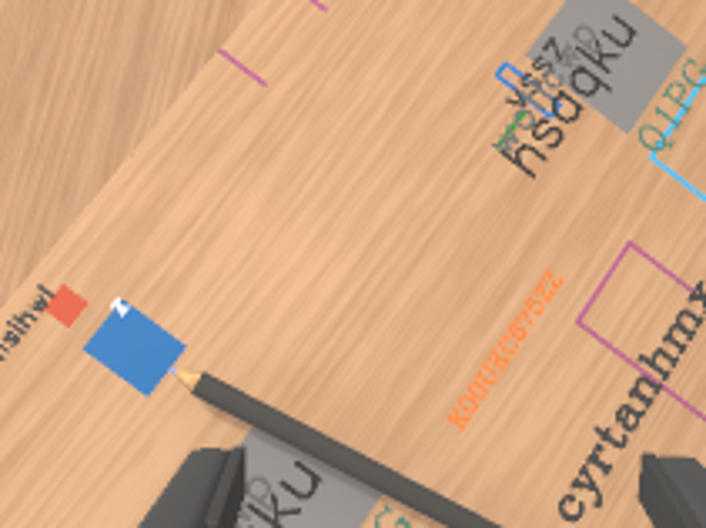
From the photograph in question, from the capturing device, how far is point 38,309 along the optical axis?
25.9cm

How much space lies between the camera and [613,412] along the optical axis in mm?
281

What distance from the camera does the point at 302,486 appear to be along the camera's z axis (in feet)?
0.866

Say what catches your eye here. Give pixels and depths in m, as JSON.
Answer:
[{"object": "pen", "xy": [366, 469], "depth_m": 0.260}]

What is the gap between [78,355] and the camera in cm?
25.9

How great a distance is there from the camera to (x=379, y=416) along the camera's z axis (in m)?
0.270
